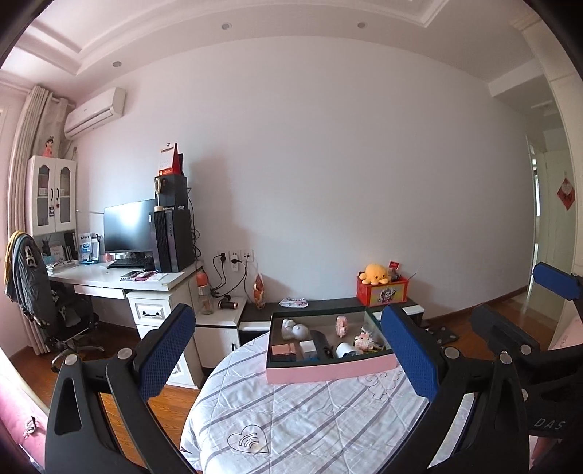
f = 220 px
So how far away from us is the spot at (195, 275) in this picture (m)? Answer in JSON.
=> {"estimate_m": 1.36}
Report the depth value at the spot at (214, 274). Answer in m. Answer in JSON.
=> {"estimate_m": 1.55}
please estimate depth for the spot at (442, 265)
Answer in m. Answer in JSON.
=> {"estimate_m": 1.58}
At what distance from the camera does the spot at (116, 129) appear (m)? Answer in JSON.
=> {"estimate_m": 1.43}
